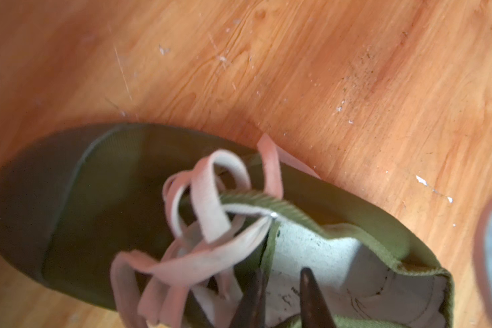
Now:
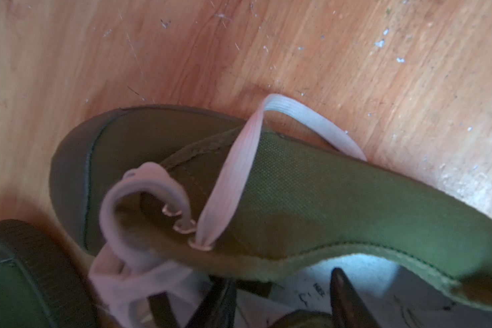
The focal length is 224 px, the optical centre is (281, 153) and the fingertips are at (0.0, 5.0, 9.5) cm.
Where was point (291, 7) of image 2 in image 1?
[281, 69]
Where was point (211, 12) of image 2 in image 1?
[213, 53]
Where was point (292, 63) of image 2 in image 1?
[279, 109]
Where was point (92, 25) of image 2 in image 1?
[68, 25]
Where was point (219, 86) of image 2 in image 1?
[213, 116]
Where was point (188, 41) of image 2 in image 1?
[187, 71]
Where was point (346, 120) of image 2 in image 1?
[315, 157]
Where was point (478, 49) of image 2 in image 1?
[390, 124]
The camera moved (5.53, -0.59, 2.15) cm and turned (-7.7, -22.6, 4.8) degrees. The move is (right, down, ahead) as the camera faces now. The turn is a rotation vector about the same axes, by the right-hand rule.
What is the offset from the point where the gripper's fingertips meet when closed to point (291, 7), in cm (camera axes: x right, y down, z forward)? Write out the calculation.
Match in image 1: (281, 69)
Lens distortion: small
Without the rotation = (281, 69) rotated by (7.7, 22.6, -4.8) degrees = (368, 20)
Parallax in x = 368 - 291 = 77 px
Pixels from centre = 368 - 281 = 87 px
Depth = (focal length × move right - pixels from centre × move ahead) / parallax = (224 × 5.53 - 87 × 2.15) / 77 = (1238.72 - 187.05) / 77 = 1051.67 / 77 = 13.7 cm
Right of the camera ≈ 0.6 cm
Down from the camera ≈ -8.3 cm
Offset = (right, down, depth) - fingertips = (0.6, -8.3, 13.7) - (0.0, 5.0, 9.5) = (0.6, -13.3, 4.2) cm
Is that point where the fingertips would close? no
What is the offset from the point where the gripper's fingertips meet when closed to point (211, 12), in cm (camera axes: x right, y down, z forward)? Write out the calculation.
Match in image 1: (213, 53)
Lens distortion: small
Without the rotation = (213, 53) rotated by (7.7, 22.6, -4.8) degrees = (292, 23)
Parallax in x = 292 - 211 = 81 px
Pixels from centre = 292 - 281 = 11 px
Depth = (focal length × move right - pixels from centre × move ahead) / parallax = (224 × 5.53 - 11 × 2.15) / 81 = (1238.72 - 23.65) / 81 = 1215.07 / 81 = 15.0 cm
Right of the camera ≈ -4.8 cm
Down from the camera ≈ -8.8 cm
Offset = (right, down, depth) - fingertips = (-4.8, -8.8, 15.0) - (0.0, 5.0, 9.5) = (-4.8, -13.8, 5.5) cm
Is that point where the fingertips would close? no
